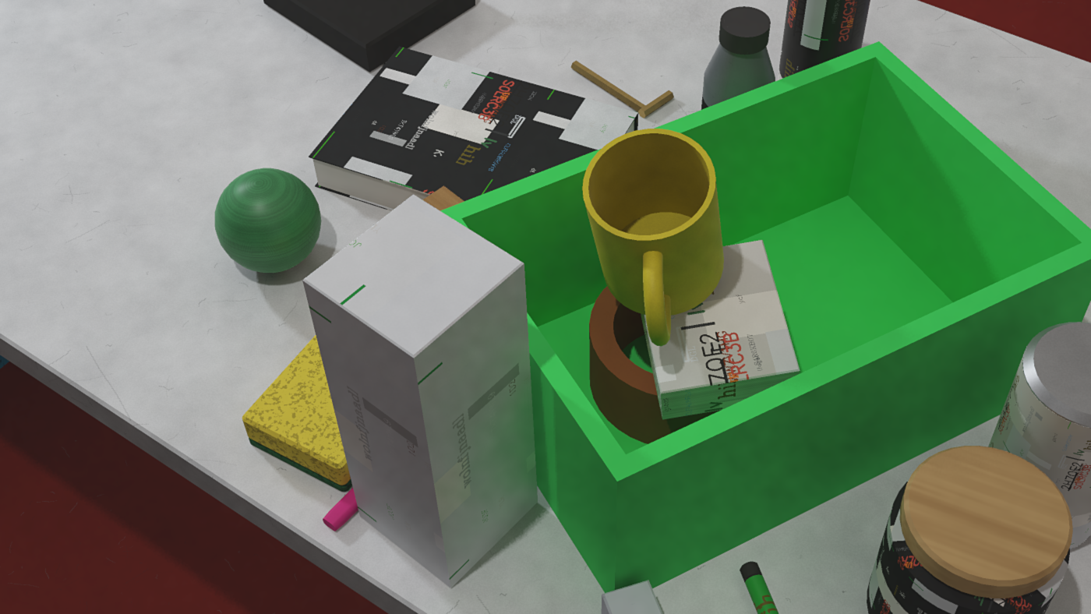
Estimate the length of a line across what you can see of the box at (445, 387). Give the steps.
Physical size ≈ 10.1 cm
Opposite edges: (335, 414), (529, 367)
Size in the image = √((529 − 335)² + (414 − 367)²) = 200 px
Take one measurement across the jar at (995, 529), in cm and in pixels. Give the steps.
Physical size ≈ 8.4 cm
Opposite edges: (885, 529), (1072, 529)
Size in the image = 1072 − 885 = 187 px
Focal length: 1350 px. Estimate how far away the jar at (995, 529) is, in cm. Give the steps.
Depth = focal length × physical size ÷ size in the image = 1350 × 8.4 ÷ 187 = 60.6 cm
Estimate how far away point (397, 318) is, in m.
0.588
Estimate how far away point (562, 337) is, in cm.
83.2
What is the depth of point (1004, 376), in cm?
75.5
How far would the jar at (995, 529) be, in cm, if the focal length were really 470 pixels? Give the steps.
Depth = focal length × physical size ÷ size in the image = 470 × 8.4 ÷ 187 = 21.1 cm
